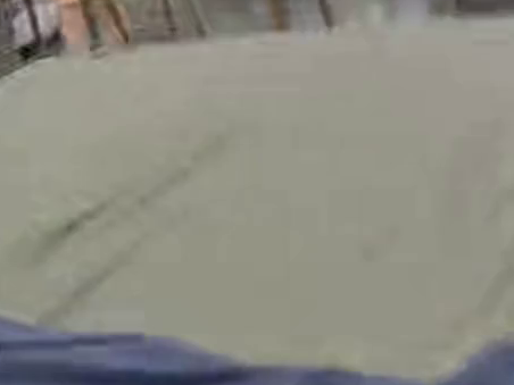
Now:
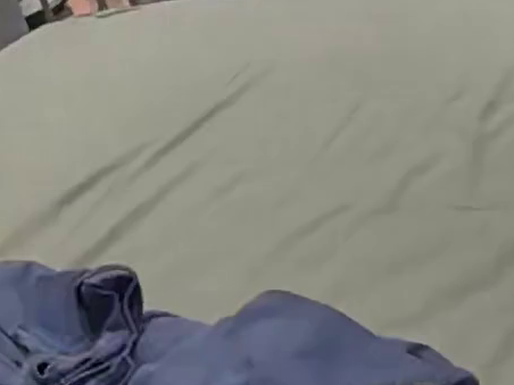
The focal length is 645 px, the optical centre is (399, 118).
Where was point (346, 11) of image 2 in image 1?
[328, 66]
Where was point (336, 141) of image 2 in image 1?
[314, 195]
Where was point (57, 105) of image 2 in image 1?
[45, 143]
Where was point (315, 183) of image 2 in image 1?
[292, 236]
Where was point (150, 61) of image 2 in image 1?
[139, 105]
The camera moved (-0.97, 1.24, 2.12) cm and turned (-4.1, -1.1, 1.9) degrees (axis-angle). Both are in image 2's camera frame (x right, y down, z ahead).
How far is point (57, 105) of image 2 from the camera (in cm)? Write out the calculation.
Match in image 1: (45, 143)
Lens distortion: too large to triangulate
Depth ≈ 93.4 cm
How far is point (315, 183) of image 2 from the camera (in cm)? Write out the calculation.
Match in image 1: (292, 236)
Lens distortion: small
Without the rotation = (292, 236) rotated by (4.1, 1.1, -1.9) degrees = (309, 192)
Shift in y = 192 - 183 = 9 px, too small to triangulate
Depth ≈ 58.5 cm
